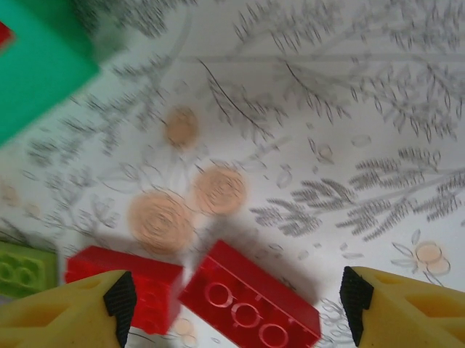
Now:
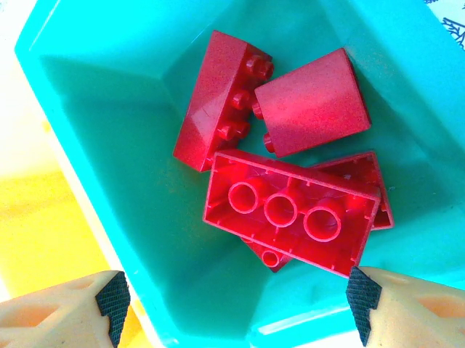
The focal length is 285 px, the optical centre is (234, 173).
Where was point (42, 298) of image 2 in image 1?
on the gripper
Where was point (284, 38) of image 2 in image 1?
out of view
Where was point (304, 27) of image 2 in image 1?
out of view
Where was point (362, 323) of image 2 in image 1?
on the gripper
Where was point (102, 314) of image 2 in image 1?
on the gripper
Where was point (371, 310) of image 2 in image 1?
on the gripper
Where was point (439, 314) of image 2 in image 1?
on the gripper
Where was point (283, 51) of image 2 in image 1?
out of view
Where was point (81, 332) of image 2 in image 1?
on the gripper
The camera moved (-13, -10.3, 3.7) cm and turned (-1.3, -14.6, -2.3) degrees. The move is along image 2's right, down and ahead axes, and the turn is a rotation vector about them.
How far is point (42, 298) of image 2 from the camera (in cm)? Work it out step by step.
Match in image 1: it moves with the camera, so can't triangulate
Estimated depth ≈ 7.1 cm
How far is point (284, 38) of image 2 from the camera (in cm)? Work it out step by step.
Match in image 1: out of view, so can't triangulate
Estimated depth ≈ 14.4 cm
